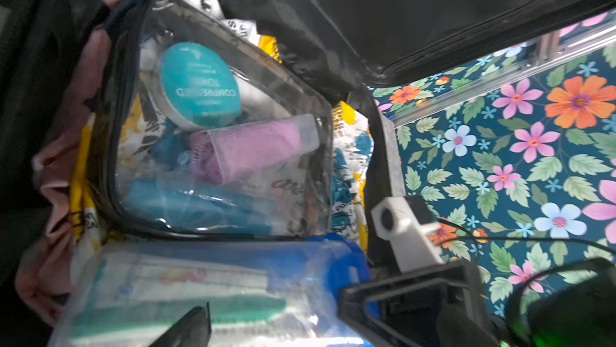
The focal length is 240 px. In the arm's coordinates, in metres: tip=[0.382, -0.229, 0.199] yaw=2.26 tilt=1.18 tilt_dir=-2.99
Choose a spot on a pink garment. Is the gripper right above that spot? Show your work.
Pink garment: pixel (46, 274)
Spot straight below the gripper: (263, 320)
Error right in the picture ~ -0.073 m
Error up in the picture ~ 0.018 m
Picture right, in the arm's axes = (cos(yaw), sin(yaw)) = (cos(2.26), sin(2.26)) = (-0.636, 0.772)
Picture up, in the arm's axes = (-sin(yaw), cos(yaw)) = (-0.772, -0.636)
Move = error right * picture right + error up * picture up = -0.073 * (-0.636, 0.772) + 0.018 * (-0.772, -0.636) = (0.033, -0.068) m
Goal = tip + move = (0.382, -0.229) + (0.033, -0.068) = (0.415, -0.297) m
Length of the move = sqrt(0.033**2 + (-0.068)**2) = 0.076 m
Lined up (within 0.02 m)? 0.076 >= 0.02, so no
